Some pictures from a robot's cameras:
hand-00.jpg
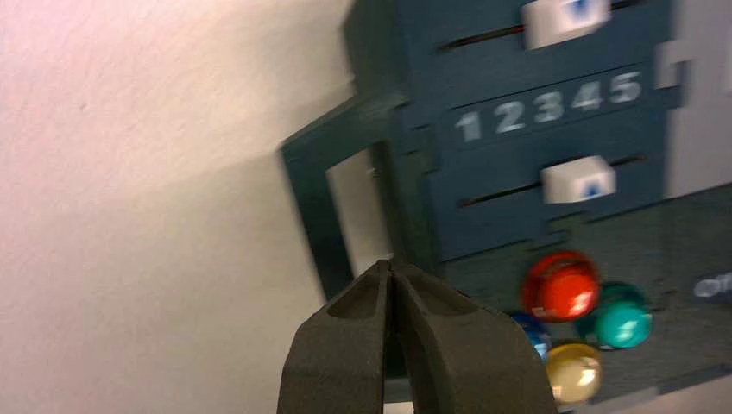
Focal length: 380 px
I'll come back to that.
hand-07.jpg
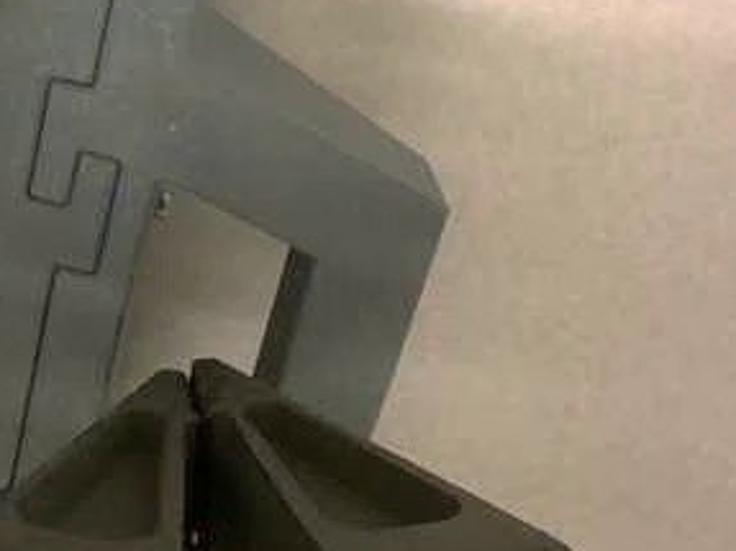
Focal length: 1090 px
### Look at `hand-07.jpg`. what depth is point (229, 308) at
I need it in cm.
about 18.7 centimeters

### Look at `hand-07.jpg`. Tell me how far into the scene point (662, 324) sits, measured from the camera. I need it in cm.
about 19.4 centimeters

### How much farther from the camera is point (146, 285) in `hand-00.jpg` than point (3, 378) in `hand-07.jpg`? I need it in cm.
6.6 centimeters

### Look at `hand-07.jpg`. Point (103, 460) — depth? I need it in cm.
about 10.2 centimeters

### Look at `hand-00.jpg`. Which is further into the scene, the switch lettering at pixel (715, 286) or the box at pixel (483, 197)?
the switch lettering

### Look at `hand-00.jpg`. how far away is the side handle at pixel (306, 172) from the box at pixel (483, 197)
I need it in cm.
about 6.7 centimeters

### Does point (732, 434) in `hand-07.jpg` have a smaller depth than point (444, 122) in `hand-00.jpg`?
no

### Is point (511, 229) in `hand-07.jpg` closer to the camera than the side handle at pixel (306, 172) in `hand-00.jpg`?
no

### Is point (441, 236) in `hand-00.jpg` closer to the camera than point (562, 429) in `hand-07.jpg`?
yes

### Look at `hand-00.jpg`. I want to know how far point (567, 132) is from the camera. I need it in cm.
about 13.9 centimeters

